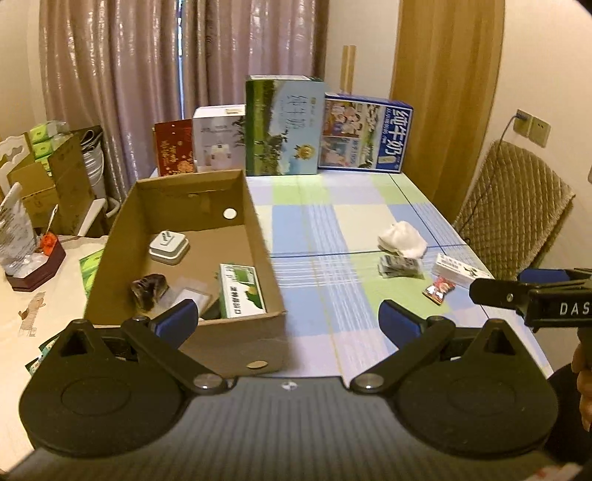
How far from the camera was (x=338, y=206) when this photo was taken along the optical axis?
26.15 inches

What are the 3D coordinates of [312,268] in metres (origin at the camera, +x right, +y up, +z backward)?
(0.043, -0.062, -0.495)

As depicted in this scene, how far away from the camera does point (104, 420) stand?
0.125 feet

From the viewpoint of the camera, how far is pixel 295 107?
0.658m

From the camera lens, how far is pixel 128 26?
1025mm

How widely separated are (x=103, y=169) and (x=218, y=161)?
1.130 metres

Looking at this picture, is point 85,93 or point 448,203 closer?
point 448,203

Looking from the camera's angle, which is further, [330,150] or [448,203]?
[448,203]

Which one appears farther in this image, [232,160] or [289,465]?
[232,160]

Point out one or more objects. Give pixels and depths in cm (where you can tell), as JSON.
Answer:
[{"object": "clear flat packet", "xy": [189, 294]}, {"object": "green-and-white carton", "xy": [241, 291], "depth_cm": 38.9}, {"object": "white plug adapter", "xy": [169, 247], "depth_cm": 47.0}, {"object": "white appliance box", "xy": [219, 139], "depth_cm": 68.0}, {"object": "blue milk case", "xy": [366, 137], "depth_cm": 76.7}, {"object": "red box", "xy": [174, 148], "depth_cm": 67.7}]

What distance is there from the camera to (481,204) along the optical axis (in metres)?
0.908

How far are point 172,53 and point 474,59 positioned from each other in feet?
4.872

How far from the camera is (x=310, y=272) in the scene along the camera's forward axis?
48.7cm

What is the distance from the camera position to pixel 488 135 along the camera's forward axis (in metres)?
0.886

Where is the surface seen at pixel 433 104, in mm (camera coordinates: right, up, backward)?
(517, 464, -806)

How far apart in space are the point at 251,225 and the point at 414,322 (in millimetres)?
378

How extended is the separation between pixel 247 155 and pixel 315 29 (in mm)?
1136

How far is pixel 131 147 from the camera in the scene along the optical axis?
1475 mm
